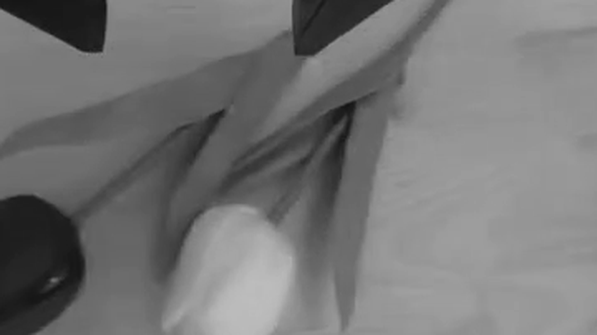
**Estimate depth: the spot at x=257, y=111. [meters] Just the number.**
0.183

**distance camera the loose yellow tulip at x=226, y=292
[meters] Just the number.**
0.138

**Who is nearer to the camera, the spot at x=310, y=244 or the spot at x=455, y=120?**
spot at x=310, y=244

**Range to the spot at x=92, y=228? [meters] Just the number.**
0.160

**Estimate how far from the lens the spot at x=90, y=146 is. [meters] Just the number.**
0.167

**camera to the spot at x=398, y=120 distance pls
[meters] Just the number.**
0.209

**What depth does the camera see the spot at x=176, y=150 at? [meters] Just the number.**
0.173

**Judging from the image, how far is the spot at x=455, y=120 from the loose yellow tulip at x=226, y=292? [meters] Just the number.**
0.123

